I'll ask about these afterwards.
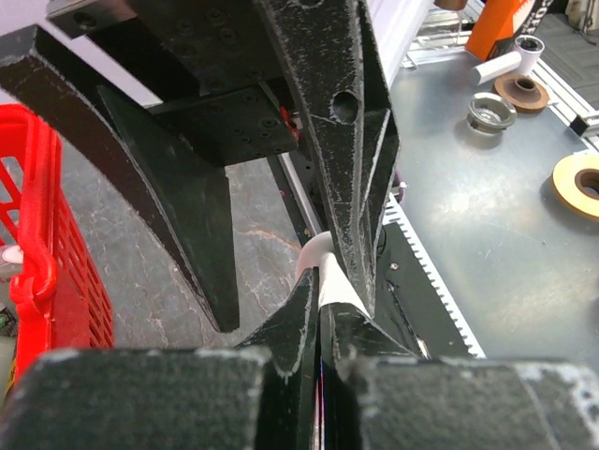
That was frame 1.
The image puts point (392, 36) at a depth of 15.3 inches.
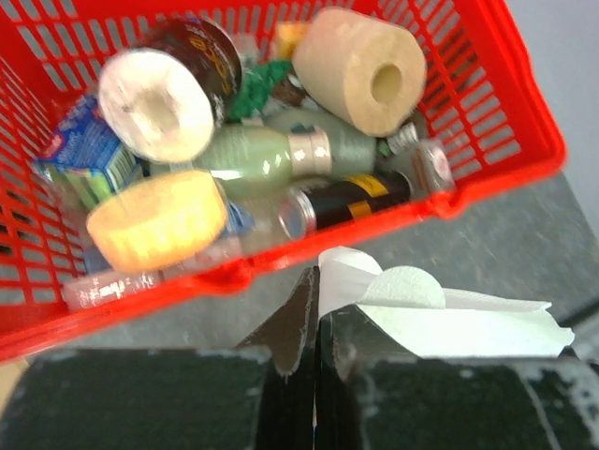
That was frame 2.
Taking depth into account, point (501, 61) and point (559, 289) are 15.6 inches apart.
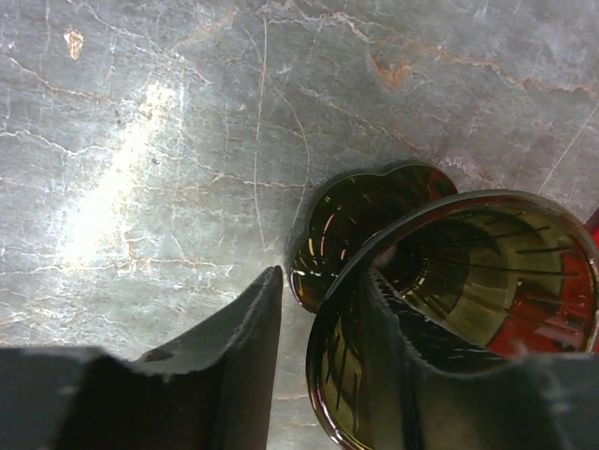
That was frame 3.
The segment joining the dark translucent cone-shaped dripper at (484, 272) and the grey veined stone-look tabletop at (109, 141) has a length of 6.4 inches.
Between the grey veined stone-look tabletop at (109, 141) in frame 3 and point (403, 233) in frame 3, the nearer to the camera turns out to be point (403, 233) in frame 3.
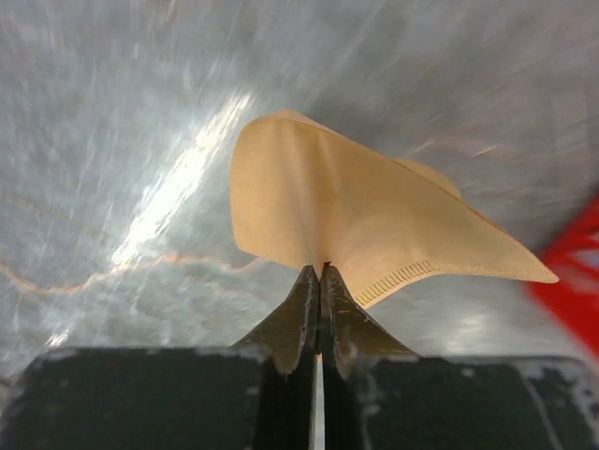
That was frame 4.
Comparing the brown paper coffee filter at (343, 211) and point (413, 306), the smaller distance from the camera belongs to the brown paper coffee filter at (343, 211).
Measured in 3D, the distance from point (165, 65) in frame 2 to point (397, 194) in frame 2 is 10.1 inches.
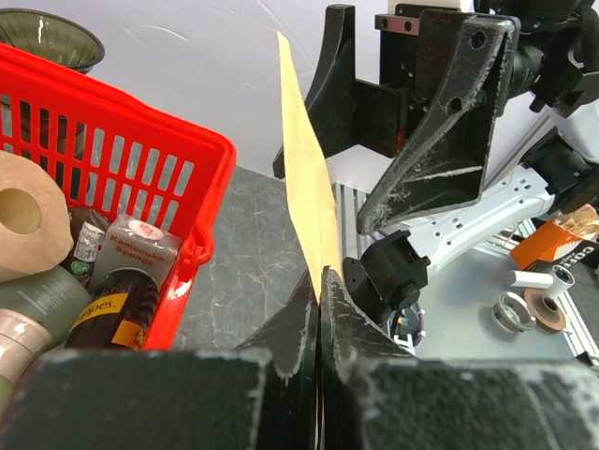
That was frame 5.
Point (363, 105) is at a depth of 11.6 inches.
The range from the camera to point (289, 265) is 25.0 inches.
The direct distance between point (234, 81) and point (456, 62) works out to 22.2 inches.
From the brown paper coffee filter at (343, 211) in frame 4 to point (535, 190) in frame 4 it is 6.1 inches.
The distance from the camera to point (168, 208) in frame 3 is 7.1 inches.
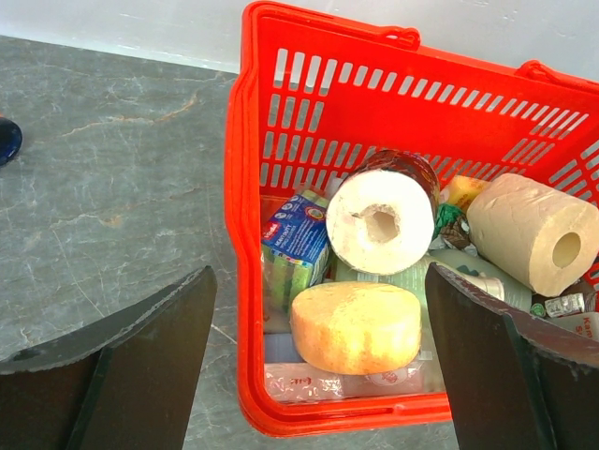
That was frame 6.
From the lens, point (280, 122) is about 16.8 inches away.
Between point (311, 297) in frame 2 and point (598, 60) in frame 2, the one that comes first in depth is point (311, 297) in frame 2.
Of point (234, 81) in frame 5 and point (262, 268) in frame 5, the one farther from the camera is point (234, 81) in frame 5.
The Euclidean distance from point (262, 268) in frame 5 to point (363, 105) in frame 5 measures 14.4 inches.
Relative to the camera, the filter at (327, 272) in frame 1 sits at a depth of 5.3 inches.
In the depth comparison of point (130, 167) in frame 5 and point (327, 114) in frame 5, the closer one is point (327, 114) in frame 5.
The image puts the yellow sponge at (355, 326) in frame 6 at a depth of 11.6 inches.
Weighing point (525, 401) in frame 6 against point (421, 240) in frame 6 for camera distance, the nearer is point (525, 401) in frame 6.
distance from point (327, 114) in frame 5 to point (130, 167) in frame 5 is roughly 12.1 inches
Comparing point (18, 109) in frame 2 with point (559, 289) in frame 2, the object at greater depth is point (559, 289) in frame 2.
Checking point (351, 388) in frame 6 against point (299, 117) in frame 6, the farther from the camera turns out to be point (299, 117) in frame 6.
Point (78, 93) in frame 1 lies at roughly 4.7 inches from the camera.
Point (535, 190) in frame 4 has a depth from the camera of 9.2 inches.
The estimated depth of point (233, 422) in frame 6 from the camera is 15.6 inches.
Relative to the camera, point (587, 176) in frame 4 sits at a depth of 9.1 inches.
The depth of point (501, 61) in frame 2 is 14.0 inches.
